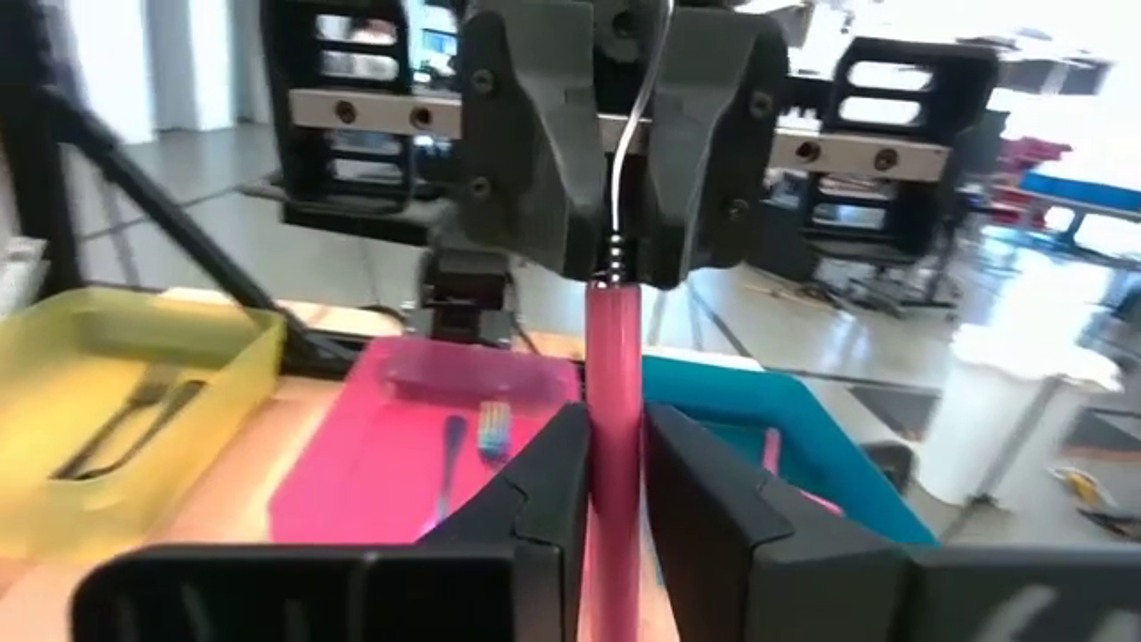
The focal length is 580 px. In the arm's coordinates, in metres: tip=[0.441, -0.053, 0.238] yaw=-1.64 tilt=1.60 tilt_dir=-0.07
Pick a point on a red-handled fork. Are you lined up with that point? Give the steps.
Red-handled fork: pixel (612, 411)
Where the gripper would land if it went straight down: (621, 421)
Error right in the image ≈ -0.004 m
Error up in the image ≈ -0.009 m
Image right, in the arm's axes = (cos(yaw), sin(yaw)) = (cos(-1.64), sin(-1.64)) = (-0.069, -0.998)
Image up, in the arm's axes = (-sin(yaw), cos(yaw)) = (0.998, -0.069)
Move = error right × image right + error up × image up = -0.004 × (-0.069, -0.998) + (-0.009) × (0.998, -0.069) = (-0.009, 0.005) m
Goal = tip + move = (0.441, -0.053) + (-0.009, 0.005) = (0.432, -0.048) m
Length of the move = √((-0.009)² + 0.005²) = 0.010 m
Lined up (within 0.02 m)? 0.010 < 0.02, so yes
